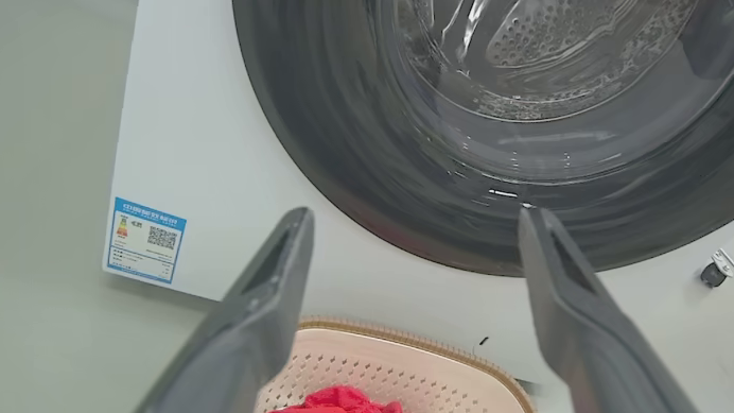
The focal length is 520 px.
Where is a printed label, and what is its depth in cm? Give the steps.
Location: (144, 230)
Edge pixels: (111, 232), (178, 249)
Size in pixels = sqrt((178 - 111)^2 + (249 - 232)^2) = 69 px
Physical size: about 7.0 cm
Distance = focal length * physical size / size in pixels = 520 * 7.0 / 69 = 52.8 cm
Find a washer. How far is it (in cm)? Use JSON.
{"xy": [499, 7], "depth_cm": 42.8}
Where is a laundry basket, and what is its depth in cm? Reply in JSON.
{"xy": [470, 403], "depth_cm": 55.6}
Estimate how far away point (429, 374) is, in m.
0.54
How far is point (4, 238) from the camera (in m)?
0.60
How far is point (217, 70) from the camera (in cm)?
42.2
